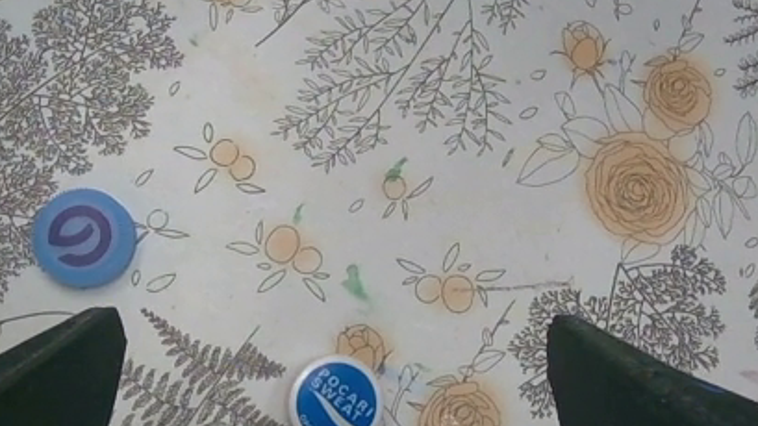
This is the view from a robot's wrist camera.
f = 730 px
If a pan meant to centre the blue cap at (84, 234) went the wrong way, which edge of the view would the blue cap at (84, 234) drift toward, right or left? Answer: left
Should a centred tool travel towards or away from the right side of the frame to grab the blue cap at (84, 234)? Answer: away from
